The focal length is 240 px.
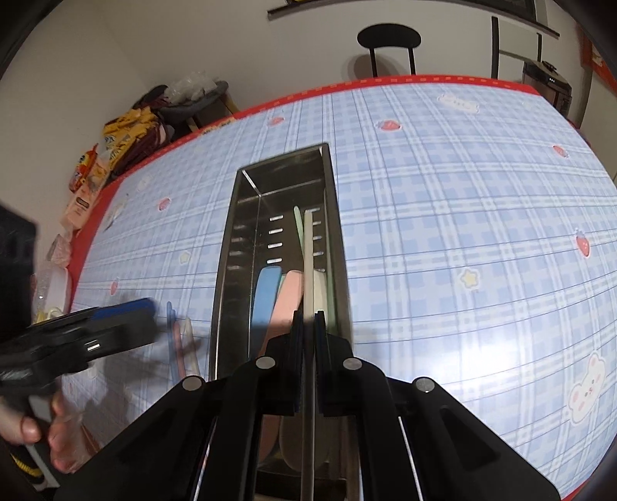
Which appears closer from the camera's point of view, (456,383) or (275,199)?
(456,383)

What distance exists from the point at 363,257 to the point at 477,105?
0.31m

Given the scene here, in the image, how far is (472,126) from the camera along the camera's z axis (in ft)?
0.70

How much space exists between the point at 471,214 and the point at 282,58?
1.09 metres

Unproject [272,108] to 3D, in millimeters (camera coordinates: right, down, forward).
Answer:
(-63, -270, 368)

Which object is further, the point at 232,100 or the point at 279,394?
the point at 232,100

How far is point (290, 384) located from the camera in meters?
0.07

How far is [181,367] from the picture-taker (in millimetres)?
187

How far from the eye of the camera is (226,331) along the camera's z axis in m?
0.16

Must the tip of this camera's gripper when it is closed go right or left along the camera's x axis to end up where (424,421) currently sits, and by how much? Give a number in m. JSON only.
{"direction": "right", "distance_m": 0.031}

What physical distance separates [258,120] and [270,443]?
17.10 inches

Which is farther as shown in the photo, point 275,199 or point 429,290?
point 275,199

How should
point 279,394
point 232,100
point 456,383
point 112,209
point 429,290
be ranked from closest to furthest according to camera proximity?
1. point 279,394
2. point 456,383
3. point 429,290
4. point 112,209
5. point 232,100

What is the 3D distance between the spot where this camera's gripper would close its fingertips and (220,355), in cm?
6.8

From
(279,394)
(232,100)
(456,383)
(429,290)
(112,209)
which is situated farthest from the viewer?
(232,100)

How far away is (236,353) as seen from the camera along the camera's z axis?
0.16m

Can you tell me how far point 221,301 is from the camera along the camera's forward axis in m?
0.16

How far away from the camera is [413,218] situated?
18.6cm

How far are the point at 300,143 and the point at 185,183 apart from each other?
7.68 inches

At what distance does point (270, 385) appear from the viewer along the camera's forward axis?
7.1cm

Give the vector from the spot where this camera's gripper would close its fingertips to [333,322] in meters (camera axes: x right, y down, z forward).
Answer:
(0.015, 0.003, 0.007)

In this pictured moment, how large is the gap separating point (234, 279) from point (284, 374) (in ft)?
0.39

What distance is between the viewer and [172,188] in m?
0.34

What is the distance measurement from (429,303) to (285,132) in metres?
0.29

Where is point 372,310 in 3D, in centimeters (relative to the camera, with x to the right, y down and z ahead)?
(4.7, 3.9, 16.4)

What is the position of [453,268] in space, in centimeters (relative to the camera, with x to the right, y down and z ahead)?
(11.2, 0.9, 15.7)

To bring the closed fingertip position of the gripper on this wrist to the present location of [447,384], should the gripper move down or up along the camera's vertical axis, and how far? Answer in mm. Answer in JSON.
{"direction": "down", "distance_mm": 49}
